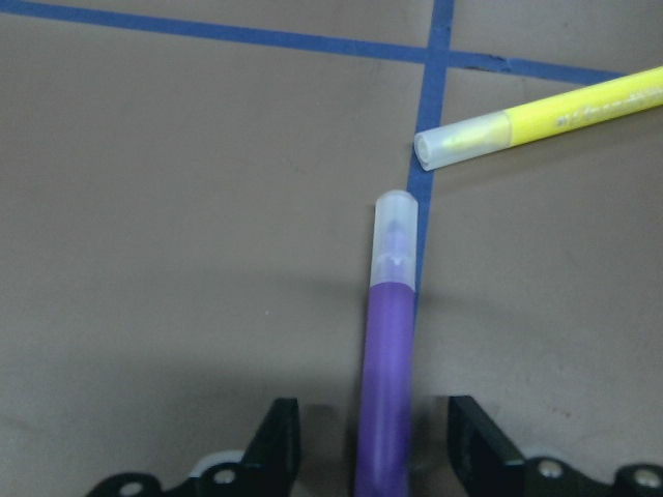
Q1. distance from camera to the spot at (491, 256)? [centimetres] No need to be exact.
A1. Roughly 18 cm.

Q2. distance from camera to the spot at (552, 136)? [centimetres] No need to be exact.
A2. Roughly 20 cm.

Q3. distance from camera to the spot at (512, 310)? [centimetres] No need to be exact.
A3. Roughly 17 cm.

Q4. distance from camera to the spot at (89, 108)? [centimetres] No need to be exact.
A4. Roughly 21 cm.

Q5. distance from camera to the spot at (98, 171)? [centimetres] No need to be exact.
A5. Roughly 20 cm.

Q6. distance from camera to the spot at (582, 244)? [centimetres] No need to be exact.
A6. Roughly 18 cm.

